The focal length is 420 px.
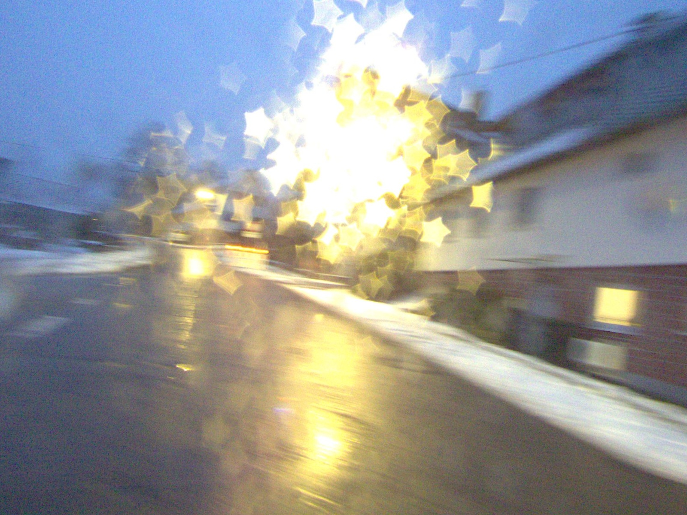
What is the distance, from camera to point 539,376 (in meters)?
6.86

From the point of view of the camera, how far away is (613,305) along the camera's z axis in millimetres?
8954

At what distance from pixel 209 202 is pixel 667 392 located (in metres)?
52.0

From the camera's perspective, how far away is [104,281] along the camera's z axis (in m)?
11.7

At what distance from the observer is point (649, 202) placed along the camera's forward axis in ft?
26.6

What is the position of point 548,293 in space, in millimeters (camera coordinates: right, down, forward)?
(5049, 857, 10719)

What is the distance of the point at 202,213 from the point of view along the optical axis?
57.6m

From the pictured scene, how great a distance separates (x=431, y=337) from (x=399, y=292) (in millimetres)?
6171

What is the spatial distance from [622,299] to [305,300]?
8.79 m

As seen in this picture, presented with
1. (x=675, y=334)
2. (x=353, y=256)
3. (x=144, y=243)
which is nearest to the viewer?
(x=675, y=334)

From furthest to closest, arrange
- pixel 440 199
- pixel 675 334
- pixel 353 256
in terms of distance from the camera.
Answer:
pixel 353 256 → pixel 440 199 → pixel 675 334

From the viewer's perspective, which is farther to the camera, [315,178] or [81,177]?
[81,177]

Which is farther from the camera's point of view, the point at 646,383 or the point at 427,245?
the point at 427,245

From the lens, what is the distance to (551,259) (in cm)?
1021

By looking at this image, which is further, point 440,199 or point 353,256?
point 353,256

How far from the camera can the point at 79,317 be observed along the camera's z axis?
7.00 metres

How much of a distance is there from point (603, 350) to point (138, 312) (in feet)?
29.3

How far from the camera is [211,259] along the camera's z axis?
25.7 m

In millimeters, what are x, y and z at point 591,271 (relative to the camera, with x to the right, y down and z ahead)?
(5200, 290, 9151)

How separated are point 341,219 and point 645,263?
19084mm

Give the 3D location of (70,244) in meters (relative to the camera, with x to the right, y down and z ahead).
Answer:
(-27.49, -1.29, 41.38)

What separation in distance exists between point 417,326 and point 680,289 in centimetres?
505

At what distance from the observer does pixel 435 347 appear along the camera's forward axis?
28.0 ft
